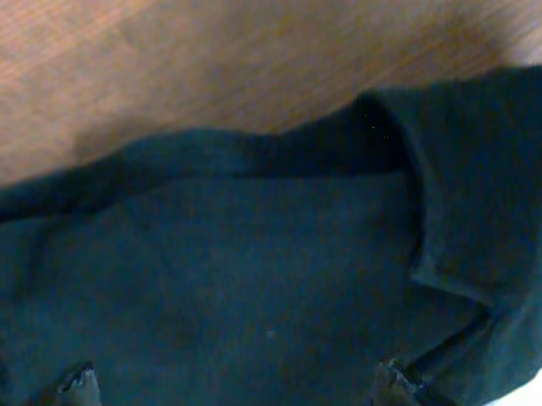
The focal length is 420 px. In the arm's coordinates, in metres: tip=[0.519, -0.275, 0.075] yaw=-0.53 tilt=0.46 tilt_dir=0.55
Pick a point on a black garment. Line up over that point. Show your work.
Black garment: at (228, 263)
Where the gripper would land: (194, 311)
Gap right in the picture ≈ 0.012 m
Gap up in the picture ≈ 0.019 m
Picture right, in the arm's axes = (cos(yaw), sin(yaw)) = (cos(-0.53), sin(-0.53)) = (0.863, -0.506)
Picture up, in the arm's axes = (-sin(yaw), cos(yaw)) = (0.506, 0.863)
Move = gap right * picture right + gap up * picture up = 0.012 * (0.863, -0.506) + 0.019 * (0.506, 0.863) = (0.020, 0.010) m
Goal = tip + move = (0.519, -0.275) + (0.020, 0.010) = (0.539, -0.265) m
Length of the move = sqrt(0.020^2 + 0.010^2) = 0.022 m
Lined up before moving (within 0.02 m)? 0.022 >= 0.02, so no
